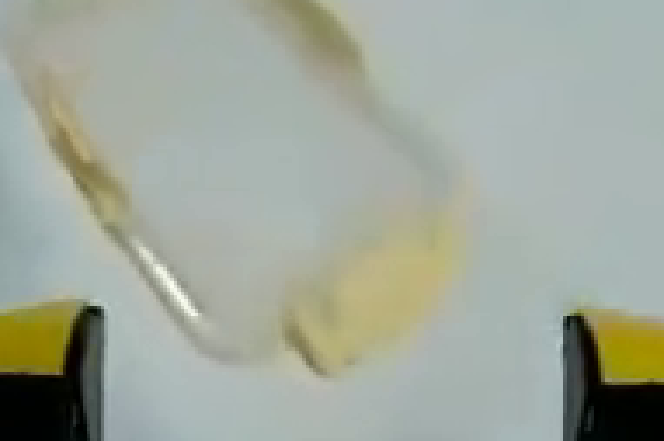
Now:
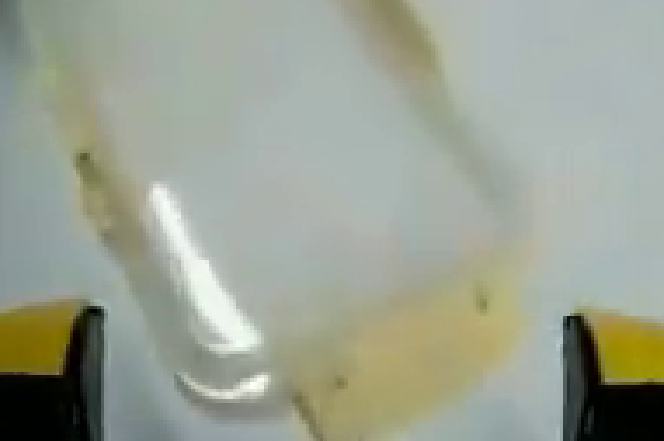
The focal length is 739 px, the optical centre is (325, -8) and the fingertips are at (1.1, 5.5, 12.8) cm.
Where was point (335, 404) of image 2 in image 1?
[314, 353]
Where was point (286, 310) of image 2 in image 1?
[261, 286]
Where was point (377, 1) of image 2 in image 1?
[309, 22]
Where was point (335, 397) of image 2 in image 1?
[313, 347]
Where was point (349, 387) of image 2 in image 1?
[323, 338]
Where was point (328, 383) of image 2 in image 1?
[306, 336]
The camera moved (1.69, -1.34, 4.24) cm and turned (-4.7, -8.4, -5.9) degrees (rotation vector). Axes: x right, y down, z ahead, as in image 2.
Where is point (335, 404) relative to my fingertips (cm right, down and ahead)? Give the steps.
Match in image 1: (314, 353)
Lens distortion: too large to triangulate
Estimated depth ≈ 15.7 cm
Right of the camera ≈ 0.2 cm
Down from the camera ≈ 9.9 cm
From the fingertips = (right, down, depth) − fingertips = (0.2, 9.9, 15.7) − (1.1, 5.5, 12.8) = (-0.9, 4.4, 2.9) cm
Between the fingers? no
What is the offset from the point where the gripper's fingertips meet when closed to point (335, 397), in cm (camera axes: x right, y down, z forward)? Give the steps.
Match in image 1: (313, 347)
Lens distortion: too large to triangulate
Estimated depth ≈ 15.8 cm
Right of the camera ≈ 0.2 cm
Down from the camera ≈ 9.7 cm
From the fingertips = (right, down, depth) − fingertips = (0.2, 9.7, 15.8) − (1.1, 5.5, 12.8) = (-0.9, 4.2, 3.0) cm
Between the fingers? no
